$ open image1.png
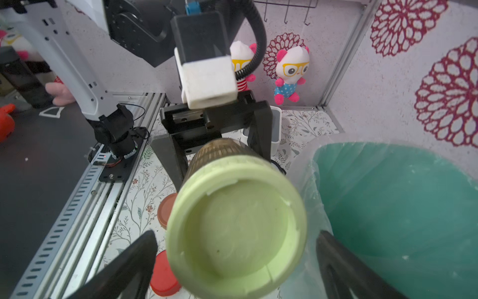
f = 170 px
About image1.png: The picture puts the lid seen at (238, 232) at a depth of 8 cm.
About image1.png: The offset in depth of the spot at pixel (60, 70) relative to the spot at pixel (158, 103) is -38 cm.
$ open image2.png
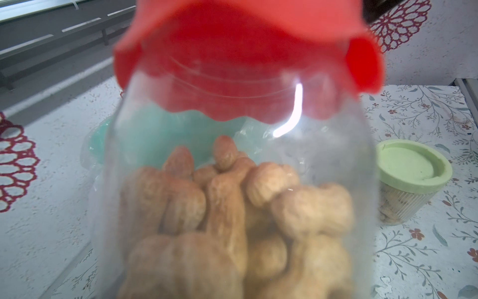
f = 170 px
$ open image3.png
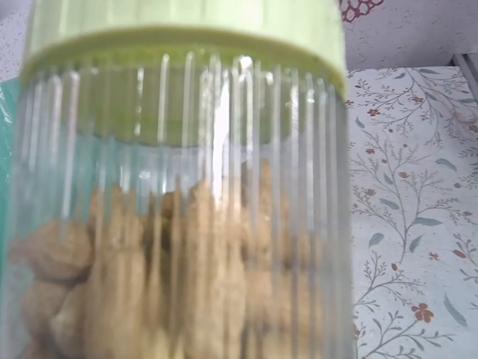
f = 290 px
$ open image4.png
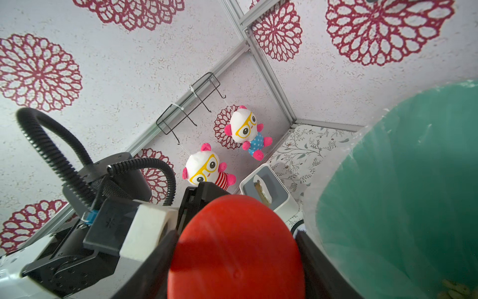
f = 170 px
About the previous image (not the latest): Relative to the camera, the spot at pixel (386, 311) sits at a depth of 36 cm.
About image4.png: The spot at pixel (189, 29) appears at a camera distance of 55 cm.
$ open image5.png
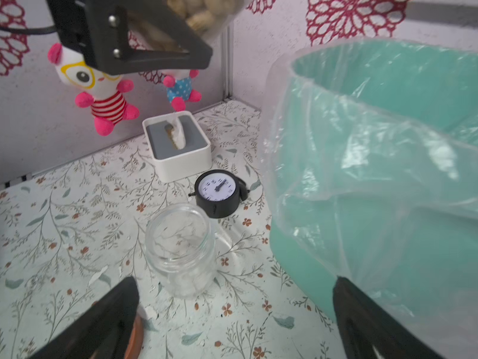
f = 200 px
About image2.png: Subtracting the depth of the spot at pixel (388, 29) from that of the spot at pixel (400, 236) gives -22 cm.
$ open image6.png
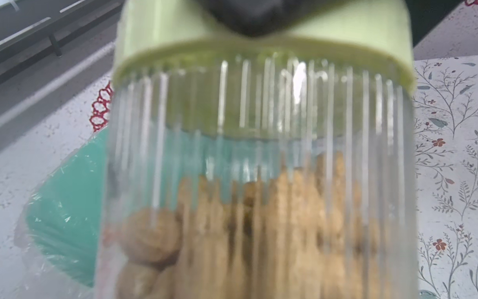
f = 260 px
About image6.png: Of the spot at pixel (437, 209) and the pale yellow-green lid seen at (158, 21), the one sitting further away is the spot at pixel (437, 209).
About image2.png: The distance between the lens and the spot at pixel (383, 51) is 53 cm.
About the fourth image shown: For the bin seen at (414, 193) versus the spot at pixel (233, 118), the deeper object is the spot at pixel (233, 118).
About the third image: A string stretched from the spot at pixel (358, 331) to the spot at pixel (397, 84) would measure 46 cm.
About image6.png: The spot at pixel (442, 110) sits 47 cm from the camera.
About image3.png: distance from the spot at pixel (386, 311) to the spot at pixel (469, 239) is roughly 14 cm
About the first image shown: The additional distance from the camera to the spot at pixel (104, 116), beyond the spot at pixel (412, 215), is 13 cm.
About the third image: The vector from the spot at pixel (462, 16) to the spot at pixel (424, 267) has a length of 48 cm.
